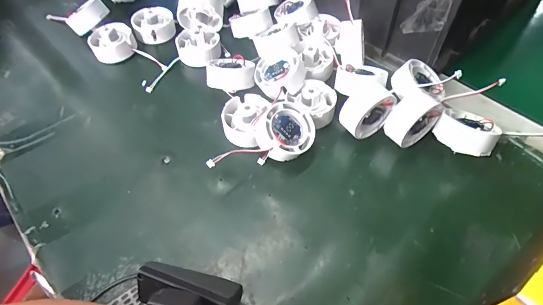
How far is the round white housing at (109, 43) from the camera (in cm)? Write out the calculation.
Edge pixels: (93, 52), (132, 33)
Physical size ≈ 5.8 cm
Size in pixels = √((132 - 93)² + (52 - 33)²) = 43 px
Focal length ≈ 350 px
Depth = focal length × physical size / size in pixels = 350 × 5.8 / 43 = 47.2 cm
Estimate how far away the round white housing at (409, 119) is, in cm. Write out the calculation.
Edge pixels: (431, 96), (393, 141)
Physical size ≈ 5.7 cm
Size in pixels = √((431 - 393)² + (141 - 96)²) = 59 px
Depth = focal length × physical size / size in pixels = 350 × 5.7 / 59 = 33.8 cm
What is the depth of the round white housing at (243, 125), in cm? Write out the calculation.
Edge pixels: (246, 93), (246, 148)
Physical size ≈ 5.7 cm
Size in pixels = 148 - 93 = 55 px
Depth = focal length × physical size / size in pixels = 350 × 5.7 / 55 = 36.3 cm
